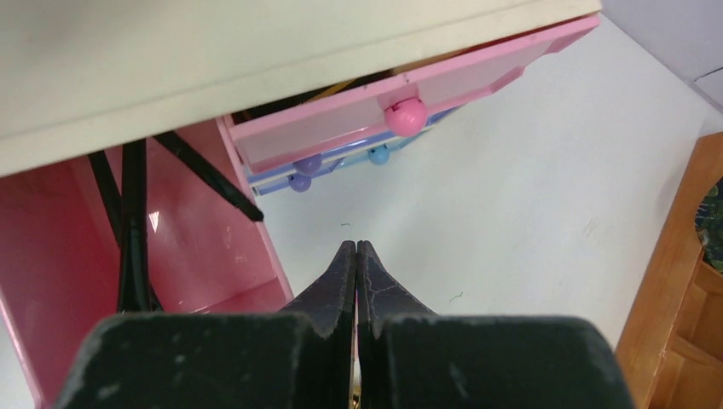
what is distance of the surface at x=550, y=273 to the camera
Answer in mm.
399 mm.
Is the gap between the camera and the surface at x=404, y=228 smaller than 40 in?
Yes.
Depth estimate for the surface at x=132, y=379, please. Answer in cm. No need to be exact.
3 cm.
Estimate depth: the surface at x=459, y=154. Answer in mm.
389 mm.
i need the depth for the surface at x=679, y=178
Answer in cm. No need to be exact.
45 cm.
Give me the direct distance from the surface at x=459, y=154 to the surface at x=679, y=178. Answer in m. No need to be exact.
0.29 m.
